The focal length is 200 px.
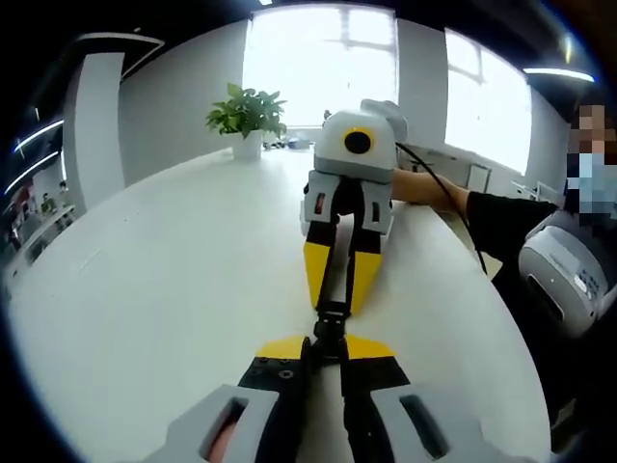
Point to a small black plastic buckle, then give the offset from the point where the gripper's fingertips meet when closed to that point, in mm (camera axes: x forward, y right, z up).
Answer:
(332,323), offset (3, 12, -3)

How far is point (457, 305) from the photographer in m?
0.142

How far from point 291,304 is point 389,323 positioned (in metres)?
0.075

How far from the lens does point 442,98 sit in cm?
160.1

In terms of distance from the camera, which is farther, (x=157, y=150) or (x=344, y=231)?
(x=157, y=150)

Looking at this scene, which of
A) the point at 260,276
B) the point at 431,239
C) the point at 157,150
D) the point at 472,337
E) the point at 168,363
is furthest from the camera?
the point at 157,150

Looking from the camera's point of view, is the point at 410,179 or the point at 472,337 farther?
the point at 410,179

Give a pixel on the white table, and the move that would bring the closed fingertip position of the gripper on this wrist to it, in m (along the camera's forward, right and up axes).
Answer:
(164,289), offset (0.025, -0.142, 0.006)

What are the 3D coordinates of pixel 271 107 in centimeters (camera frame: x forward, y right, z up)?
(73.7, -20.2, 59.2)

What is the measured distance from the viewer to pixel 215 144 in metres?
2.102

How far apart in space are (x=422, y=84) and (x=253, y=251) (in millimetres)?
2576

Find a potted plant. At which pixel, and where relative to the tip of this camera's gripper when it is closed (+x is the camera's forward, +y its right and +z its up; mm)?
(248,116), offset (581, -289, 583)

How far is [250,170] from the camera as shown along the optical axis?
569 millimetres

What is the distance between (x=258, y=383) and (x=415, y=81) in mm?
2634

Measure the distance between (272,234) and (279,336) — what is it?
5.40 inches

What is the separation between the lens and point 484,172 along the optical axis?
1.892 meters

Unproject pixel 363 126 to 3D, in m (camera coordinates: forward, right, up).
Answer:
(0.139, 0.036, 0.091)

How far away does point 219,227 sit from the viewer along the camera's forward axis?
9.99 inches

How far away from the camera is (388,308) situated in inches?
5.75

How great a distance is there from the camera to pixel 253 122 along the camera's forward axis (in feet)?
2.361
